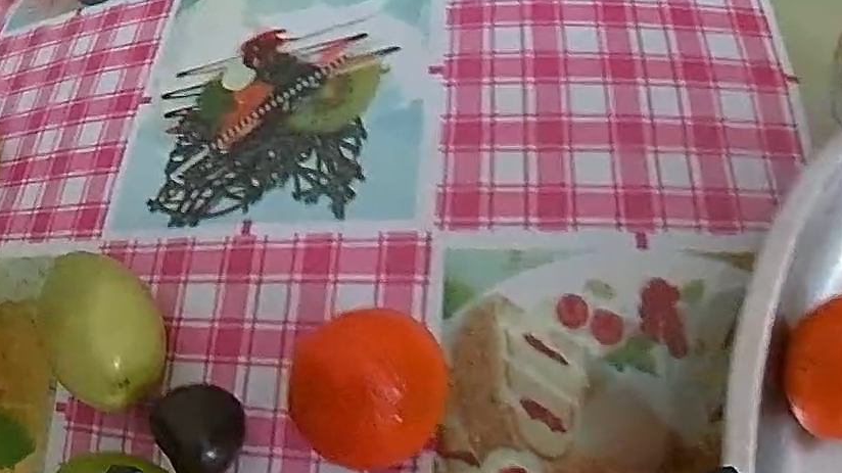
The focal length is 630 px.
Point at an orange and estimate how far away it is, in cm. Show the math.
Pixel: (368, 388)
Edges: (368, 309), (368, 471)
Apparent size = 471 - 309 = 162 px
Physical size ≈ 3.9 cm
Distance = focal length * physical size / apparent size = 630 * 3.9 / 162 = 15.2 cm
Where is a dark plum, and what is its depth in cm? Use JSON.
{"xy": [199, 431], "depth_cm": 15.8}
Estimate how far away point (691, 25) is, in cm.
19.8
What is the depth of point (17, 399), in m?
0.194
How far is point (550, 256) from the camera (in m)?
0.179
